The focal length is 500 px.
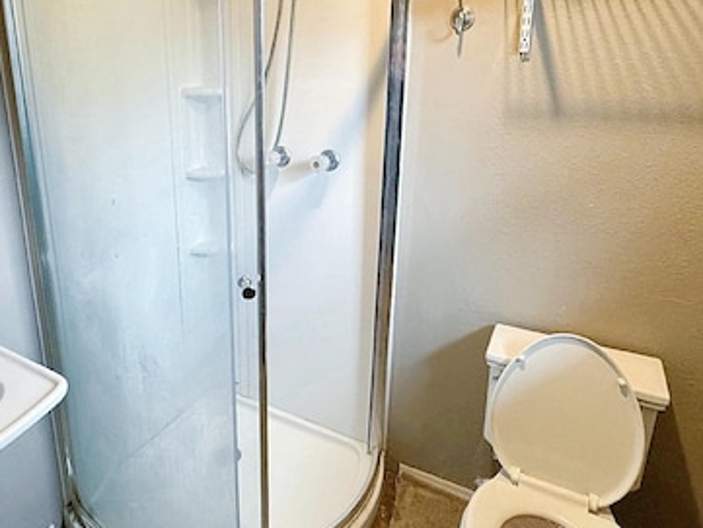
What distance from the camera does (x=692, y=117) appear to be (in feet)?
4.71

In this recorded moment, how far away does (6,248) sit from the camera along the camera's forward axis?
1.29m

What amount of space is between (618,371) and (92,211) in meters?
1.55

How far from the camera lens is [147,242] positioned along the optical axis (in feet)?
5.07

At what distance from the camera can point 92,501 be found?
1661mm

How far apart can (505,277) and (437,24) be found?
0.84 meters

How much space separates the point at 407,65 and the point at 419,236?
0.58 m

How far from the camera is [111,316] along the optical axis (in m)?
1.52

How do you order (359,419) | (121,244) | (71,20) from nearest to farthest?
(71,20) → (121,244) → (359,419)

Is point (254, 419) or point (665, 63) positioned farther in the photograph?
point (254, 419)

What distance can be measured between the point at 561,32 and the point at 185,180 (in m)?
1.18

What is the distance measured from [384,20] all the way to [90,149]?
1.04 m

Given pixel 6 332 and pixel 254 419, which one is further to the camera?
pixel 254 419

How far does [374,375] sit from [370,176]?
77 cm

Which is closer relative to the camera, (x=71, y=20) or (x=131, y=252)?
(x=71, y=20)

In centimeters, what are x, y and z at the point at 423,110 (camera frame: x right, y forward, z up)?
(22, 167, 52)

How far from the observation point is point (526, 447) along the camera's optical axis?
162 centimetres

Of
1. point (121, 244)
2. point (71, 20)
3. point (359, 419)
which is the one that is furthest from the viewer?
point (359, 419)

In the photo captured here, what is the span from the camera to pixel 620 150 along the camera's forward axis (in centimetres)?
151

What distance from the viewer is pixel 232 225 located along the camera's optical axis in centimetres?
147

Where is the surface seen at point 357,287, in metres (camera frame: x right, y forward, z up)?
(0.00, 1.99, -0.08)

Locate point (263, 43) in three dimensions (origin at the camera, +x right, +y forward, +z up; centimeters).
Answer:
(-27, 141, 66)

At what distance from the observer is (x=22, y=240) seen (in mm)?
1330
